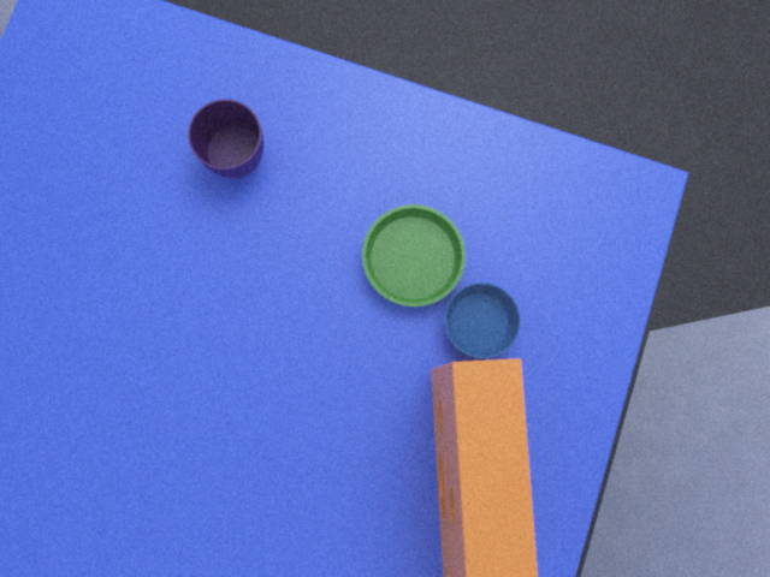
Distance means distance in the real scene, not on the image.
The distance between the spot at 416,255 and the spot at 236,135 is 20 cm.
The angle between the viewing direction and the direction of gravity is 8 degrees.
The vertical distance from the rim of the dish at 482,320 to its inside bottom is 2 cm.
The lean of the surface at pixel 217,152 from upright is 90 degrees.
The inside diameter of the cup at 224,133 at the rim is 6 cm.
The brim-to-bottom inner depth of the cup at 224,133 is 5 cm.
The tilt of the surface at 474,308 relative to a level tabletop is 0 degrees.
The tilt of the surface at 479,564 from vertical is 90 degrees.
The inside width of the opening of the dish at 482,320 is 6 cm.
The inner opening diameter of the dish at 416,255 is 8 cm.
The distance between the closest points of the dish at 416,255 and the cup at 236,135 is 11 cm.
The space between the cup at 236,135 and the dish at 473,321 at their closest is 21 cm.
